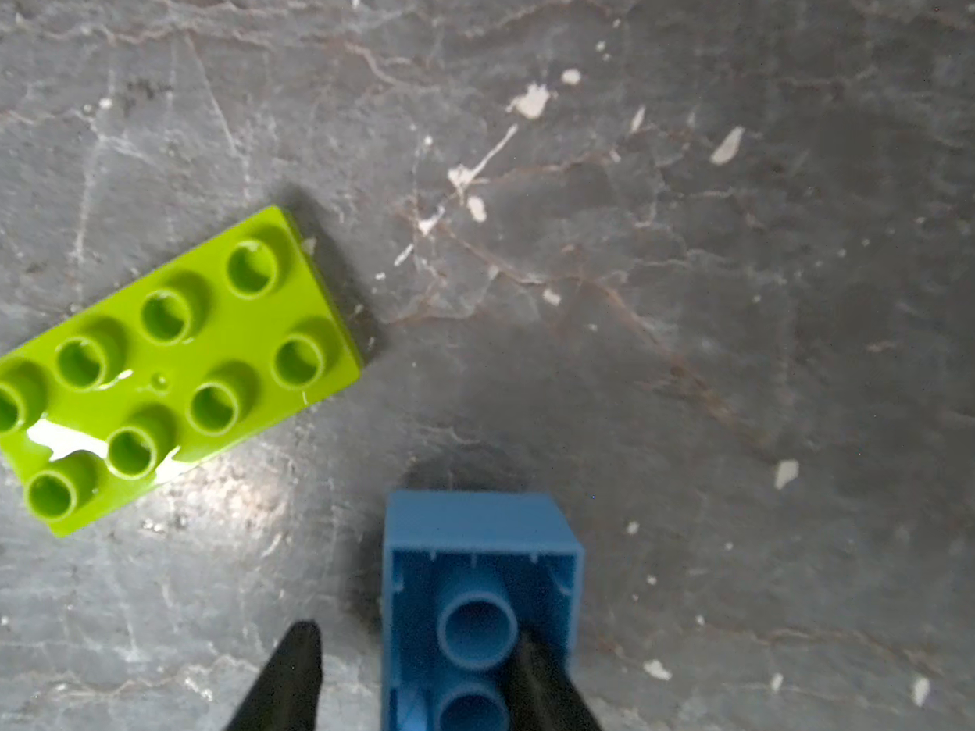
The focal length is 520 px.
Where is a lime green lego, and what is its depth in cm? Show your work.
Pixel: (219, 344)
Edges: (8, 461), (323, 288)
Size in the image = √((323 − 8)² + (461 − 288)²) = 359 px
Physical size ≈ 6.2 cm
Depth = focal length × physical size ÷ size in the image = 520 × 6.2 ÷ 359 = 9.0 cm
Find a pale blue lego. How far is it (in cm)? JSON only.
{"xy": [480, 552], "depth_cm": 8.9}
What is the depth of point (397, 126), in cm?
9.5
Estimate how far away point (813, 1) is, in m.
0.093
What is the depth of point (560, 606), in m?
0.086
